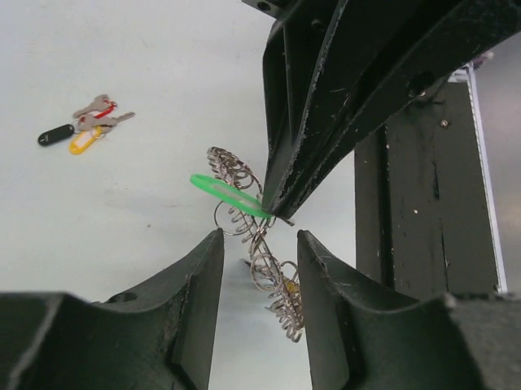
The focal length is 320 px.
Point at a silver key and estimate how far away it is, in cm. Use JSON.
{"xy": [102, 101], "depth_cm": 42.8}
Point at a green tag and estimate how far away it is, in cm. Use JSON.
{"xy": [226, 192], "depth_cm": 16.8}
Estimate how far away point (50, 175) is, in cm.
39.9
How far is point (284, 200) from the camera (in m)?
0.14
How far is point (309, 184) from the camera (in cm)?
13.6
